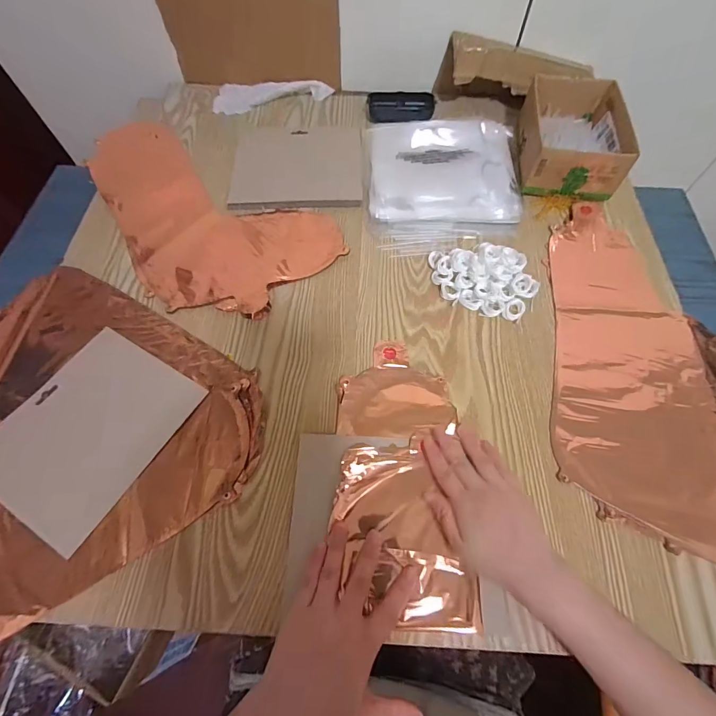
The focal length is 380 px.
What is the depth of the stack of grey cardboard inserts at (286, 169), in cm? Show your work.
Endpoints: (232, 170), (363, 167)
Actual size ≈ 19.4 cm
Apparent size = √((363 - 232)² + (170 - 167)²) = 131 px
Depth = focal length × actual size / apparent size = 380 × 19.4 / 131 = 56.3 cm
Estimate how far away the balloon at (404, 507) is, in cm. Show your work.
Endpoints: (380, 342), (415, 630)
Actual size ≈ 29.2 cm
Apparent size = √((415 - 380)² + (630 - 342)²) = 290 px
Depth = focal length × actual size / apparent size = 380 × 29.2 / 290 = 38.3 cm
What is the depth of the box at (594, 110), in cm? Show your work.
Endpoints: (580, 79), (580, 199)
Actual size ≈ 17.7 cm
Apparent size = 199 - 79 = 120 px
Depth = focal length × actual size / apparent size = 380 × 17.7 / 120 = 56.0 cm
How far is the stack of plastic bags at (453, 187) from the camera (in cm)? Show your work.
Endpoints: (365, 181), (517, 181)
Actual size ≈ 22.4 cm
Apparent size = 517 - 365 = 152 px
Depth = focal length × actual size / apparent size = 380 × 22.4 / 152 = 56.0 cm
